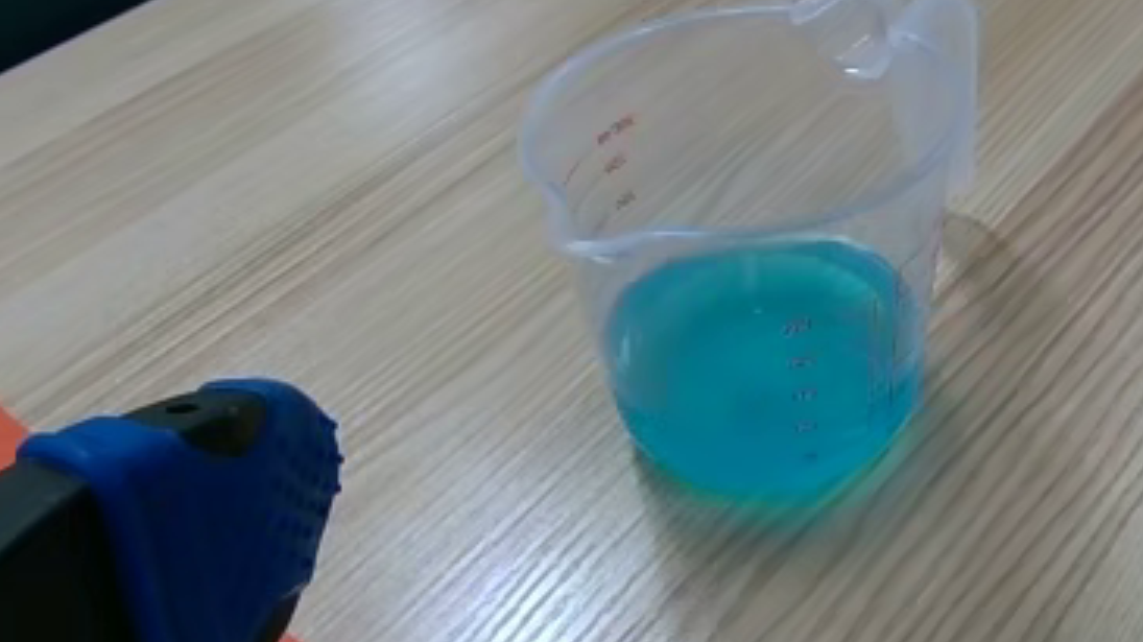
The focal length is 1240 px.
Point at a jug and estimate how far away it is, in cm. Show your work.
Pixel: (740, 167)
Edges: (729, 9), (846, 477)
Size in the image = sqrt((846 - 729)^2 + (477 - 9)^2) = 482 px
Real size ≈ 11.4 cm
Distance = focal length * real size / size in the image = 1240 * 11.4 / 482 = 29.3 cm
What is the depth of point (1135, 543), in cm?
27.2
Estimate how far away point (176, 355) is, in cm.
35.7
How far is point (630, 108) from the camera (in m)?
0.294
